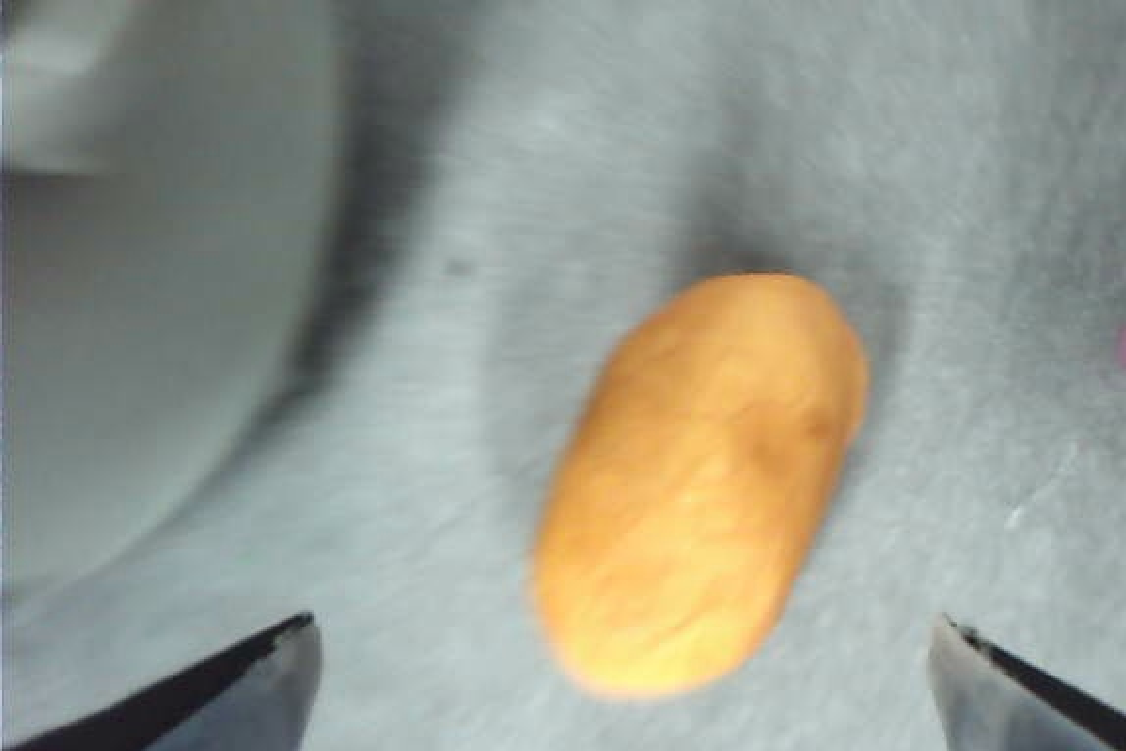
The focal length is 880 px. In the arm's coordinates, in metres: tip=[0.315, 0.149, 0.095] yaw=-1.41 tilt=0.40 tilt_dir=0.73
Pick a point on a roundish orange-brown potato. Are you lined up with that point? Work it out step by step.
Roundish orange-brown potato: at (699, 469)
Going straight down, the gripper lands at: (679, 599)
Gap right in the picture ≈ 0.003 m
Gap up in the picture ≈ 0.024 m
Picture right, in the arm's axes = (cos(yaw), sin(yaw)) = (cos(-1.41), sin(-1.41)) = (0.160, -0.987)
Picture up, in the arm's axes = (-sin(yaw), cos(yaw)) = (0.987, 0.160)
Move = gap right * picture right + gap up * picture up = 0.003 * (0.160, -0.987) + 0.024 * (0.987, 0.160) = (0.024, 0.001) m
Goal = tip + move = (0.315, 0.149) + (0.024, 0.001) = (0.339, 0.150) m
Distance to move = sqrt(0.024^2 + 0.001^2) = 0.024 m
Lined up (within 0.02 m)? 0.024 >= 0.02, so no
